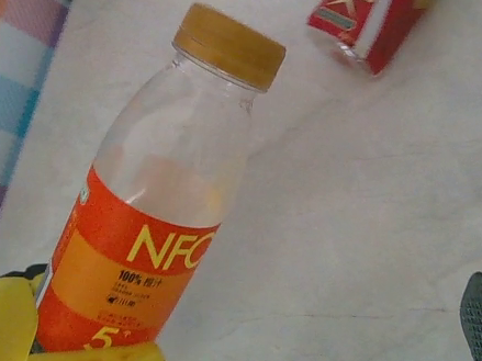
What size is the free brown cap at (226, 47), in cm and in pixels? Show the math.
True size ≈ 3.9 cm
Edge pixels: (181, 23), (276, 73)
Size in pixels = √((276 - 181)² + (73 - 23)²) = 107 px
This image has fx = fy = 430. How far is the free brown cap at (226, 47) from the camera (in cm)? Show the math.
Depth = focal length · true size / size in pixels = 430 · 3.9 / 107 = 15.7 cm
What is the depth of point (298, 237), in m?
0.360
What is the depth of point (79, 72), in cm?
65.3
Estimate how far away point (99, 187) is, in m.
0.159
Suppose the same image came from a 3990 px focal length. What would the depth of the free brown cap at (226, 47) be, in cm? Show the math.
Depth = focal length · true size / size in pixels = 3990 · 3.9 / 107 = 145.4 cm
